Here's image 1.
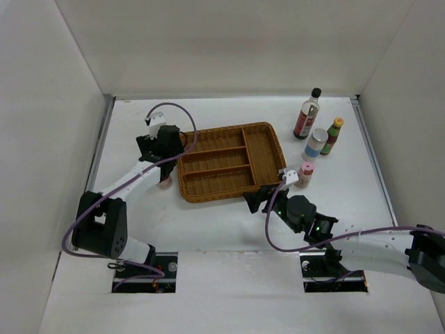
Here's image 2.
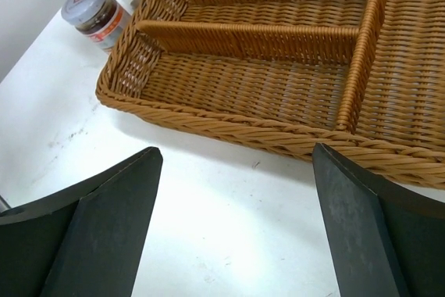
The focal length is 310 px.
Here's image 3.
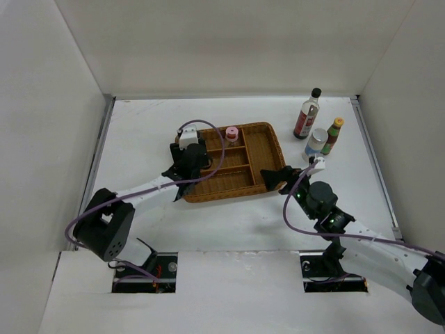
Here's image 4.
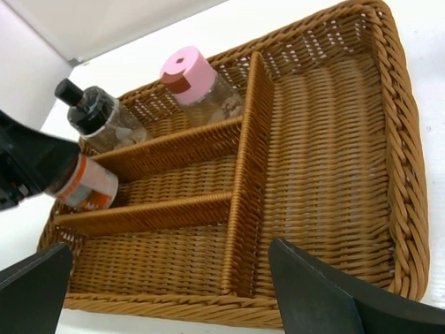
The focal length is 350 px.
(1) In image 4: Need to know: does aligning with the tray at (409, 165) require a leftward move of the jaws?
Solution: No.
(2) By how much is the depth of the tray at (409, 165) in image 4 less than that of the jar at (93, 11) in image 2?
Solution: 14.4 centimetres.
